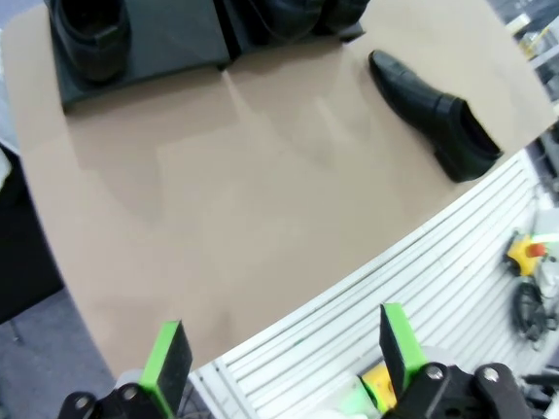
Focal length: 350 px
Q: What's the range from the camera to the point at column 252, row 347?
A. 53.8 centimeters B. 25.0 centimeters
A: A. 53.8 centimeters
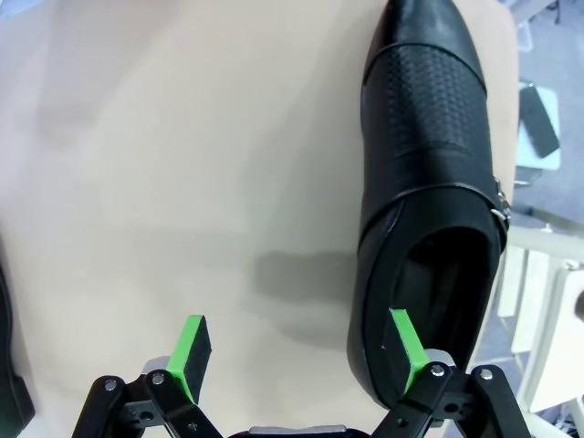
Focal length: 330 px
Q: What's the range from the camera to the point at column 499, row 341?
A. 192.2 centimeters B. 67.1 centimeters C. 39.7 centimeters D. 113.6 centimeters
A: D. 113.6 centimeters
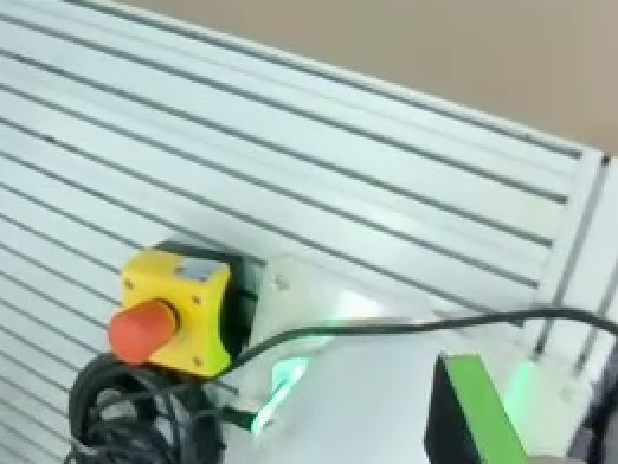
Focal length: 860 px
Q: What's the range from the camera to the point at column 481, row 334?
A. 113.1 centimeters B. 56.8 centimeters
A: B. 56.8 centimeters
